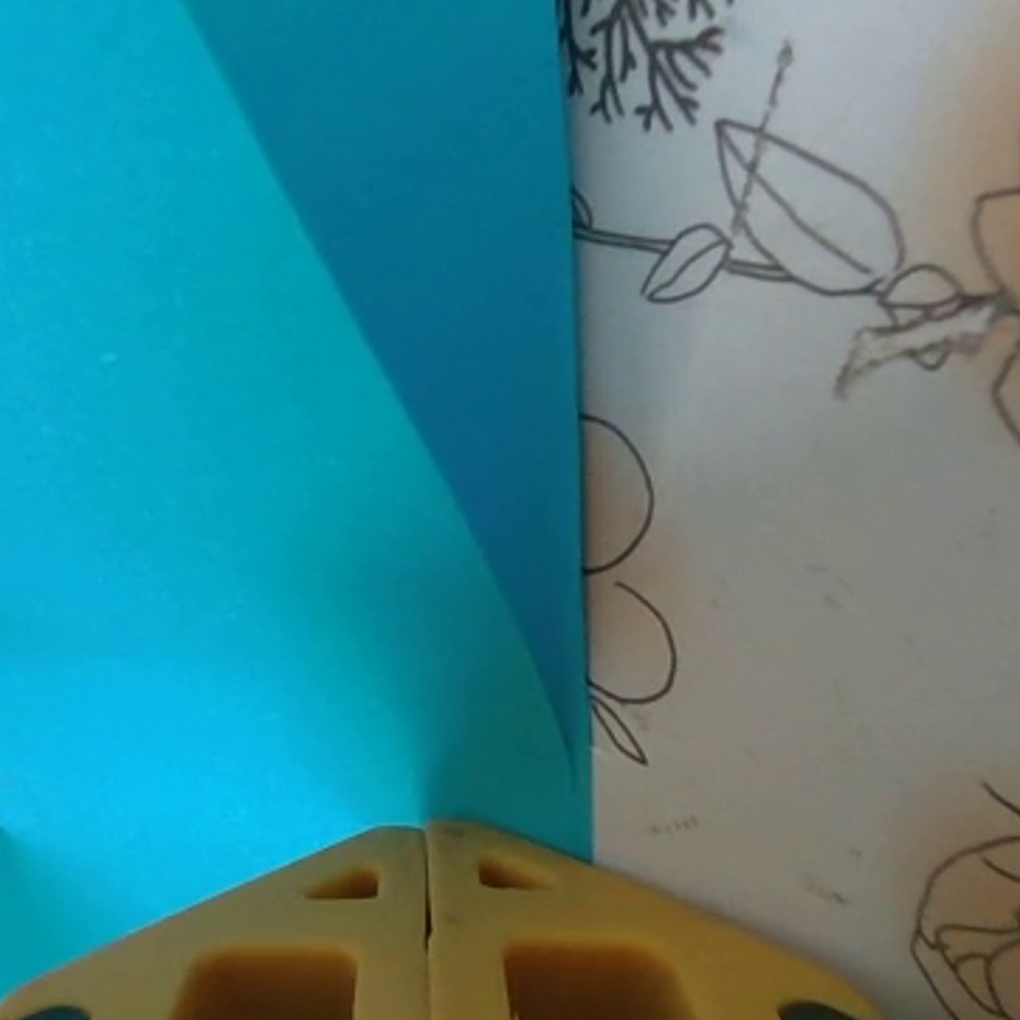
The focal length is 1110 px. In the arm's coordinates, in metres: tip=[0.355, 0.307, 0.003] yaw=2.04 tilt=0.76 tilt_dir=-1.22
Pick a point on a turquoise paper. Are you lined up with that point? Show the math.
Turquoise paper: at (215, 559)
Going straight down, the gripper lands at: (442, 873)
Gap right in the image ≈ -0.021 m
Gap up in the image ≈ 0.025 m
Image right, in the arm's axes = (cos(yaw), sin(yaw)) = (cos(2.04), sin(2.04)) = (-0.452, 0.892)
Image up, in the arm's axes = (-sin(yaw), cos(yaw)) = (-0.892, -0.452)
Move = gap right * image right + gap up * image up = -0.021 * (-0.452, 0.892) + 0.025 * (-0.892, -0.452) = (-0.013, -0.030) m
Target = tip + move = (0.355, 0.307) + (-0.013, -0.030) = (0.342, 0.277) m
Length of the move = sqrt((-0.013)^2 + (-0.030)^2) = 0.033 m
Lined up (within 0.02 m)? 0.033 >= 0.02, so no
